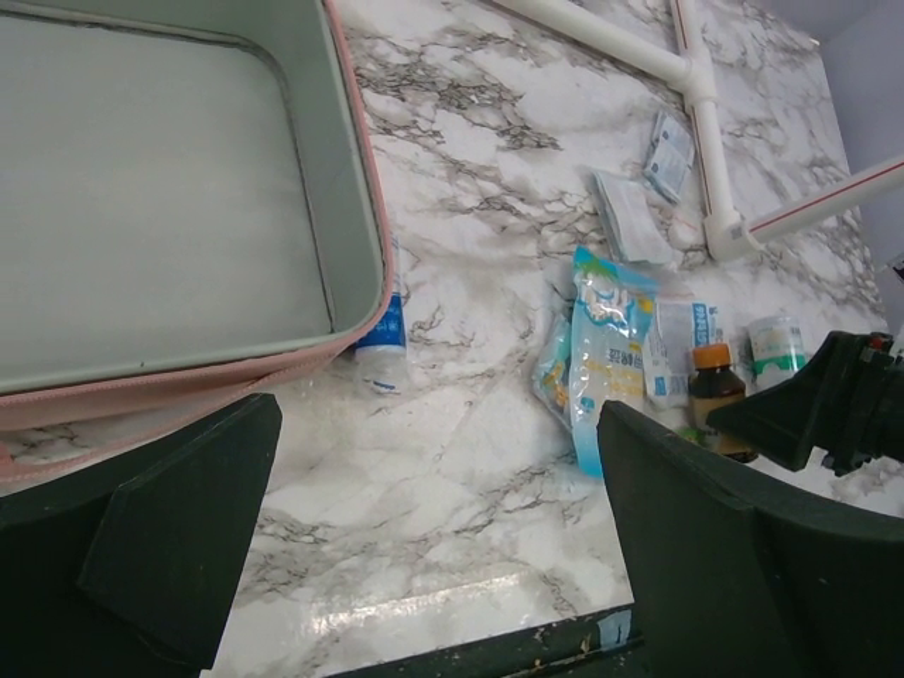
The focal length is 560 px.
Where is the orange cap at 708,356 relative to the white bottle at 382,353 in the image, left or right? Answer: right
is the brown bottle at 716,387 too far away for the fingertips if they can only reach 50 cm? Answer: Nope.
